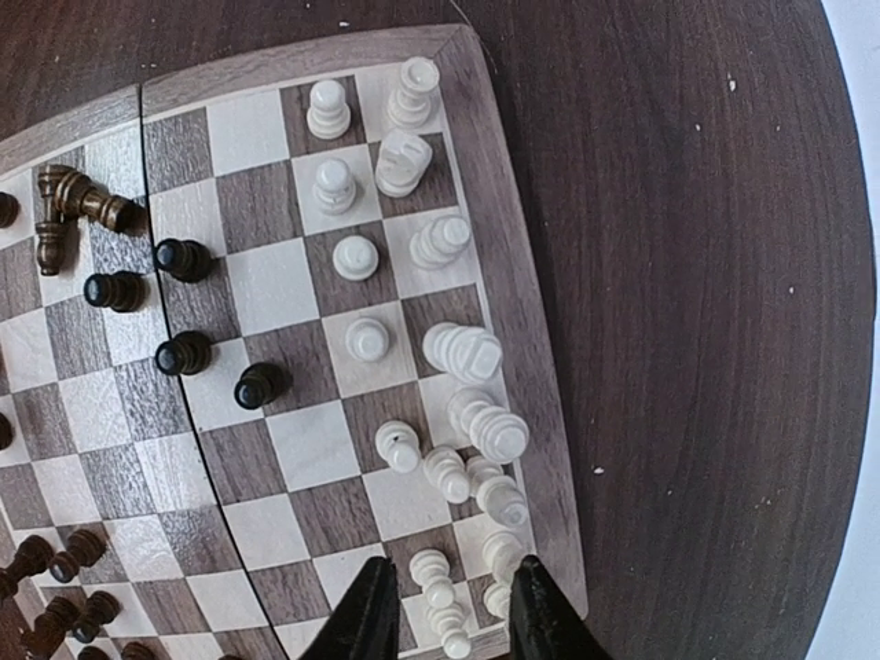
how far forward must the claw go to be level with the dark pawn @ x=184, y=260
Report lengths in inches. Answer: Roughly 2.6 in.
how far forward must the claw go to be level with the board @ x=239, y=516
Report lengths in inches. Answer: Roughly 2.1 in.
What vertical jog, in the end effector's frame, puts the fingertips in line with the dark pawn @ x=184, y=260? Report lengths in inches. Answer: Shift 2.1 in up.
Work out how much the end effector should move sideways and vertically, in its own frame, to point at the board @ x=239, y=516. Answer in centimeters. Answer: Go 8.3 cm to the left and 4.5 cm down.
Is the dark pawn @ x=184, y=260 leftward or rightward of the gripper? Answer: left
